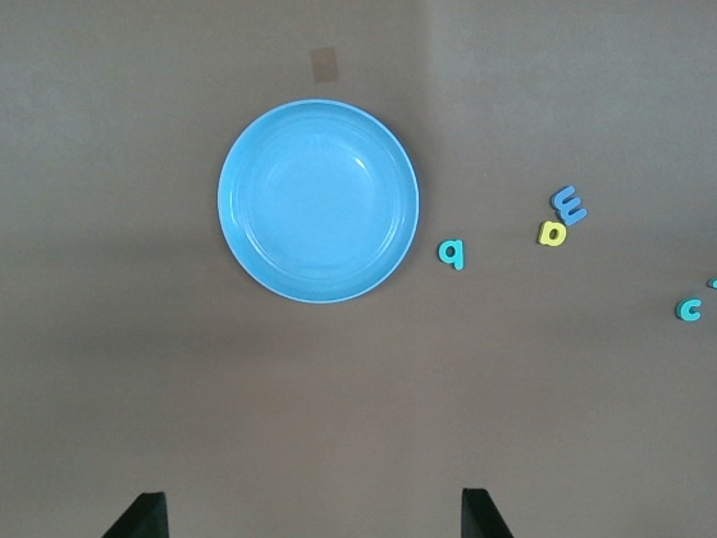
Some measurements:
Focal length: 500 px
fingertip plane to the blue plate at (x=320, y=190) (centimeters): 35.3
the blue plate vertical displacement from fingertip boresight, wrist camera (centimeters; count up as positive): +15.5
